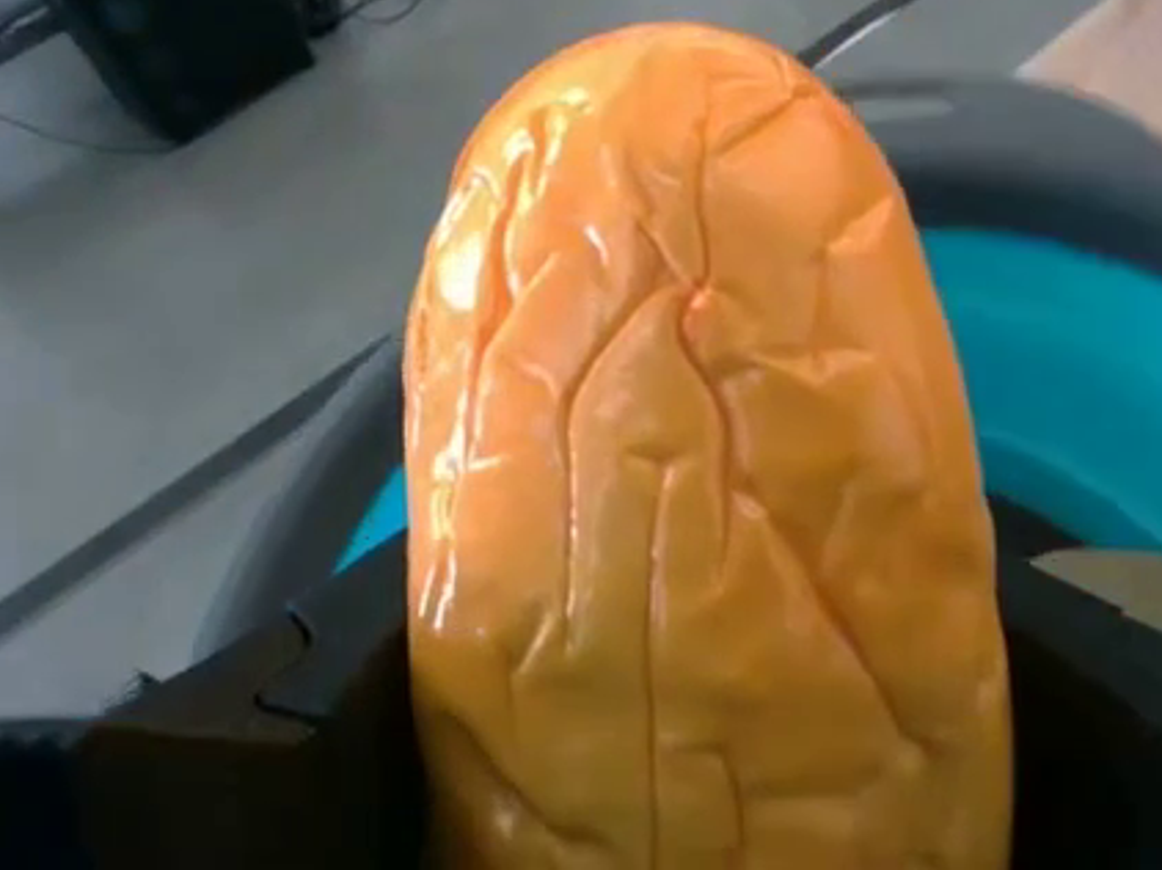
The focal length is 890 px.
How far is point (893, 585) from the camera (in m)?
0.07
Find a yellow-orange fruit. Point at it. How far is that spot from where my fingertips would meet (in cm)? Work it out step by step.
Where the fingertips would meet: at (679, 539), depth ≈ 11.0 cm
Yellow-orange fruit: at (703, 430), depth ≈ 6.8 cm
Ahead = object depth − fingertip depth = 6.8 − 11.0 = -4.2 cm
Right of the fingertips ≈ -0.2 cm
Down from the fingertips ≈ -1.5 cm
Total distance = √(ahead² + right² + down²) = √((-4.2)² + (-0.2)² + (-1.5)²) = 4.5 cm
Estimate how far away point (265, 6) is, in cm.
226.4
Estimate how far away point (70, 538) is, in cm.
157.5
